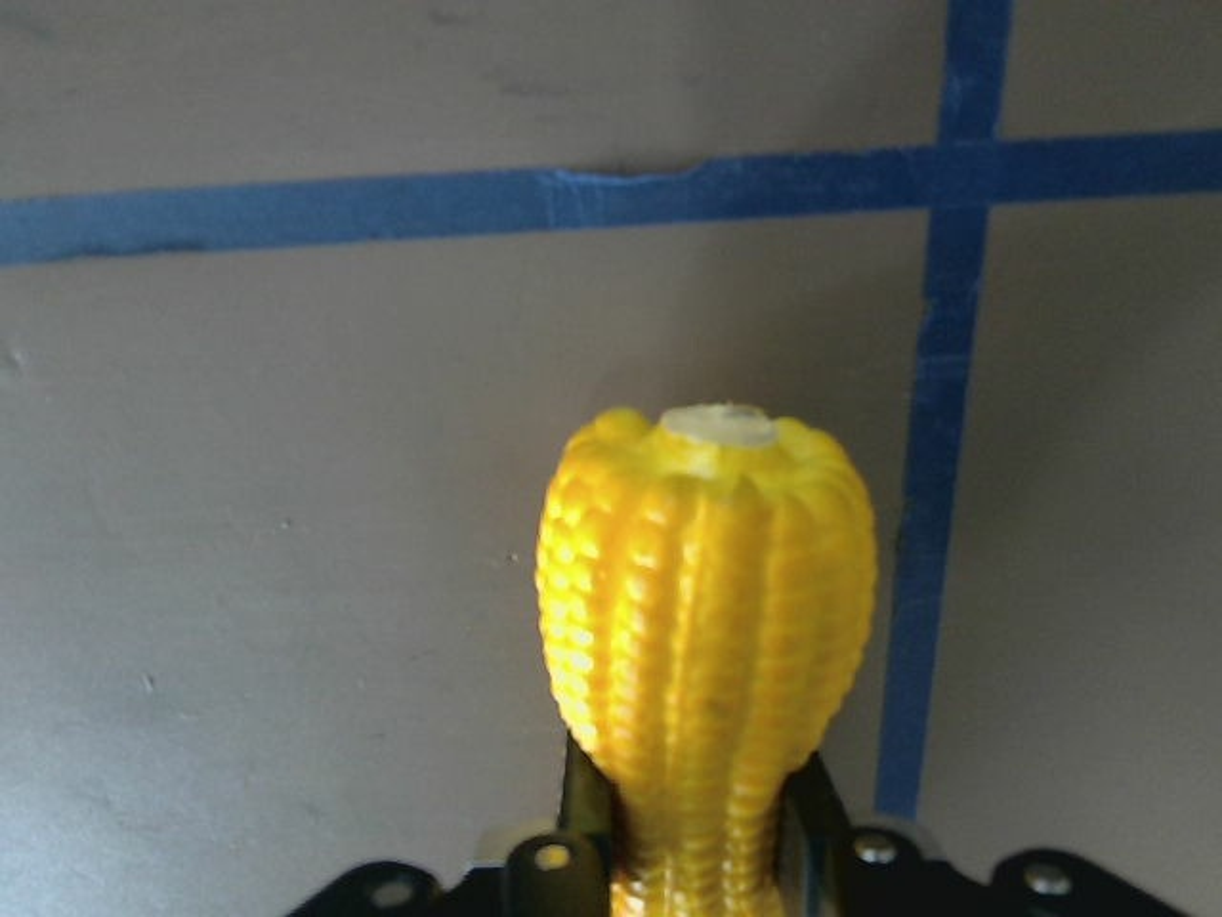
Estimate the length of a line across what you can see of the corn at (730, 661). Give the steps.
Physical size ≈ 4.7 cm
Edges: (547, 661), (858, 661)
Apparent size = 858 - 547 = 311 px
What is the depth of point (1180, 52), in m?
0.136
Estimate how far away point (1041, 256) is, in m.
0.148
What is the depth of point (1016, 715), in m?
0.188
